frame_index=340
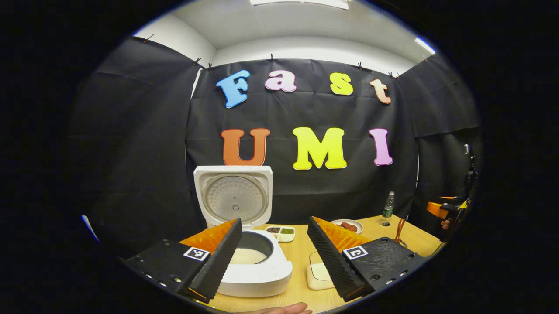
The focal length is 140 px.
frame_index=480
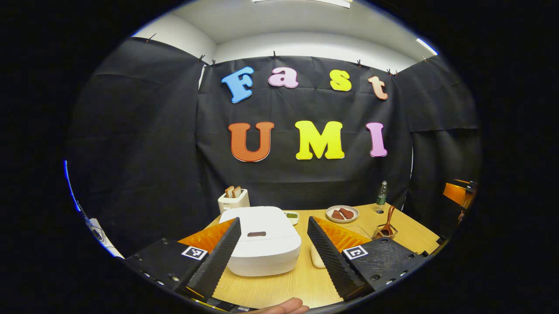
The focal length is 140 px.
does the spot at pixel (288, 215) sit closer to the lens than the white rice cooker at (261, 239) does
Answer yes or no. no
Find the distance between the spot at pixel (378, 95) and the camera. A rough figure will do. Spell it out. thirty-two inches
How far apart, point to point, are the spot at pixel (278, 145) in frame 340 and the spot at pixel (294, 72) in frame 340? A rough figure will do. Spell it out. twenty-six inches
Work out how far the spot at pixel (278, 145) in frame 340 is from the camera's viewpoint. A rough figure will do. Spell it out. thirty-three inches
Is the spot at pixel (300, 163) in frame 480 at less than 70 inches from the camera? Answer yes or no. yes
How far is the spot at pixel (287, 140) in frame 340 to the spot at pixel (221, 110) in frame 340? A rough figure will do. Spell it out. twenty inches
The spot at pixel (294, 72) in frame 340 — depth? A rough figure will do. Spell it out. thirty-three inches
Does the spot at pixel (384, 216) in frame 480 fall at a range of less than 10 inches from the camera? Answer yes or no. no
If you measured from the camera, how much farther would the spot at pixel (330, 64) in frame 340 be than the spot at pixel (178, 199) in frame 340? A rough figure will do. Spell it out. six inches
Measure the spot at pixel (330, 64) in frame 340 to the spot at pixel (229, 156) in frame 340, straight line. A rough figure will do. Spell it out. forty-four inches
